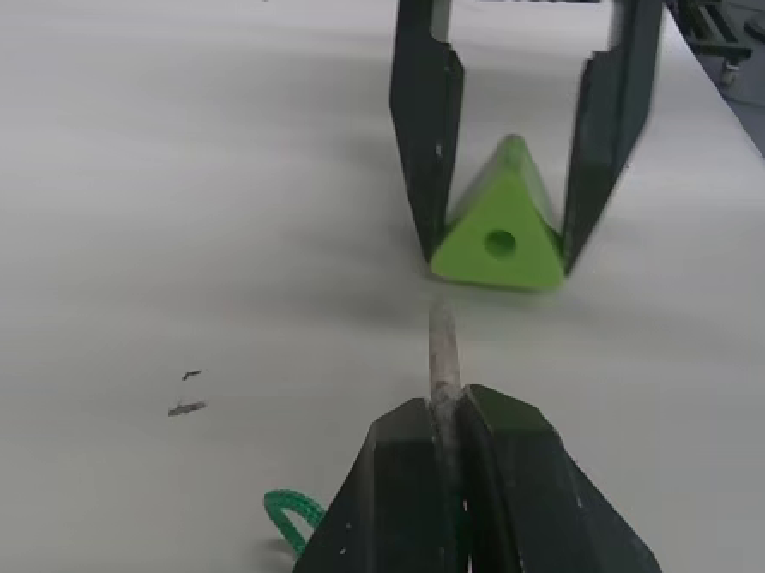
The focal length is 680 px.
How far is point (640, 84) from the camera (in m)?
0.152
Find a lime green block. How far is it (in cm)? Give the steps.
Position in the image: (499, 242)
Opposite edges: (463, 198), (556, 244)
Size in the image = √((556 − 463)² + (244 − 198)²) = 104 px
Actual size ≈ 2.5 cm
Depth = focal length × actual size ÷ size in the image = 680 × 2.5 ÷ 104 = 16.3 cm
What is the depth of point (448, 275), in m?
0.172
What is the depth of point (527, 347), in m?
0.158
